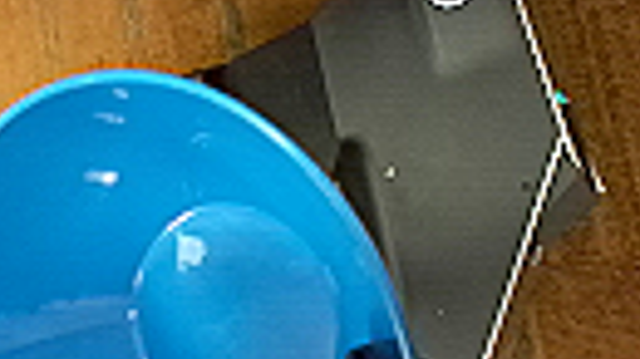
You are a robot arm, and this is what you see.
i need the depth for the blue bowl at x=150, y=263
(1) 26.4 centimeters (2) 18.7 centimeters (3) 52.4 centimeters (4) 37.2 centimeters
2
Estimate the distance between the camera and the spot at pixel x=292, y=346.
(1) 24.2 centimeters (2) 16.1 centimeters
2
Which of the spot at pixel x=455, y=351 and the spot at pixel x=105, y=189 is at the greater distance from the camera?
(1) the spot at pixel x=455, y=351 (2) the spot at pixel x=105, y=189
1
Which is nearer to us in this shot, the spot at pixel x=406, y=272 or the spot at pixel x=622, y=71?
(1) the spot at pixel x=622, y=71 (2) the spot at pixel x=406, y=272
2
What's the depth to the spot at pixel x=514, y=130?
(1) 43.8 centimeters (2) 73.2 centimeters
1
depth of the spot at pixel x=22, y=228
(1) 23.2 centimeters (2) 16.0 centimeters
2
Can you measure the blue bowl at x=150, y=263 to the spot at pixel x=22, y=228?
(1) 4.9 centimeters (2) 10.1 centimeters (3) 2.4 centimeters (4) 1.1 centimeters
1
